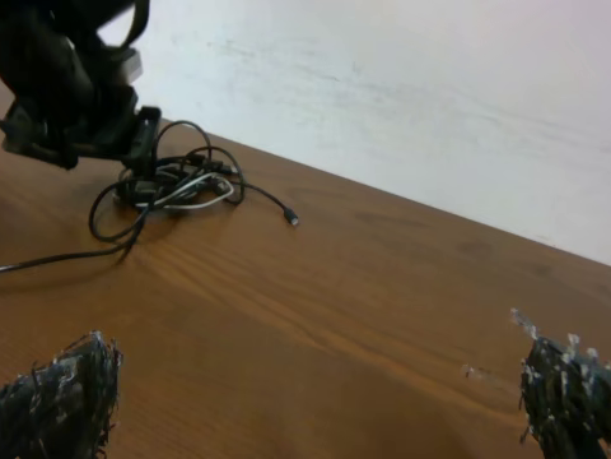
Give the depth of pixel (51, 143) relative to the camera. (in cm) The camera is 35.2 cm from pixel (51, 143).
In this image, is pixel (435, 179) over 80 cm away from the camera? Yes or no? no
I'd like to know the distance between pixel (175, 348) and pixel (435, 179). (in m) Best guess: 0.436 m.
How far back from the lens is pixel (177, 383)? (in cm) 28.4 cm.
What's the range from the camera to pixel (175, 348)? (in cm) Estimated at 30.9 cm.
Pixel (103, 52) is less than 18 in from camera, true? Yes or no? yes
